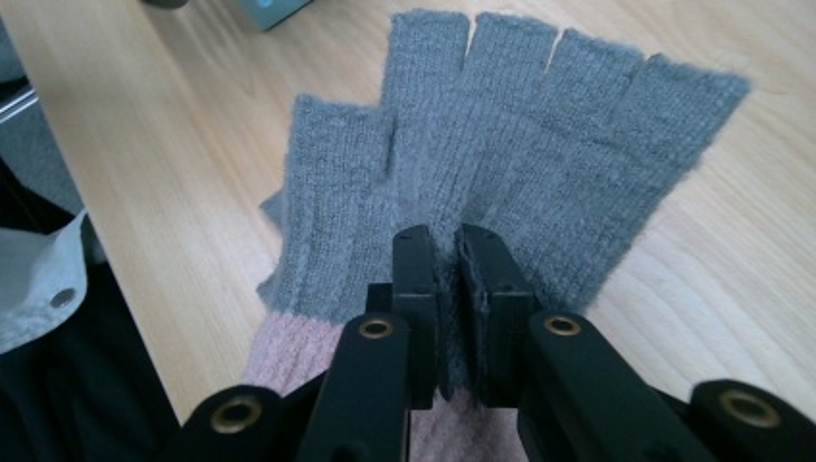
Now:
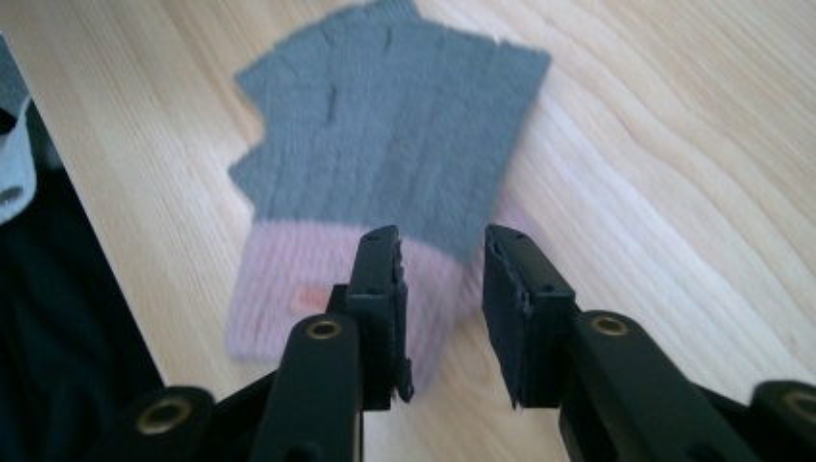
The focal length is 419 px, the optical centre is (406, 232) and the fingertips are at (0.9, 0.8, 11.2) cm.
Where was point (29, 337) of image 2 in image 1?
[84, 431]
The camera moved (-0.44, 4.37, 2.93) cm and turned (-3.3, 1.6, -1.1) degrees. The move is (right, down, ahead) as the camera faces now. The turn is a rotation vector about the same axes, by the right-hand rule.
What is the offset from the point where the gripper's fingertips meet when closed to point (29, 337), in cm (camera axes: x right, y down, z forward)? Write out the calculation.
In image 1: (84, 431)
Lens distortion: small
With the camera's turn undone = (84, 431) rotated by (3.3, -1.6, 1.1) degrees = (70, 400)
Disparity in y = 400 - 337 = 63 px
Pixels from centre = 400 - 232 = 168 px
Depth = (focal length * move down - pixels from centre * move ahead) / disparity = (419 * 4.37 - 168 * 2.93) / 63 = (1831.03 - 492.24) / 63 = 1338.79 / 63 = 21.3 cm
Right of the camera = (x - centre x) * depth / focal length = (29 - 406) * 21.3 / 419 = -19.2 cm
Down from the camera = (y - centre y) * depth / focal length = (337 - 232) * 21.3 / 419 = 5.3 cm
Offset = (right, down, depth) - fingertips = (-19.2, 5.3, 21.3) - (0.9, 0.8, 11.2) = (-20.1, 4.5, 10.1) cm
Would closing now pinch that exact spot? no
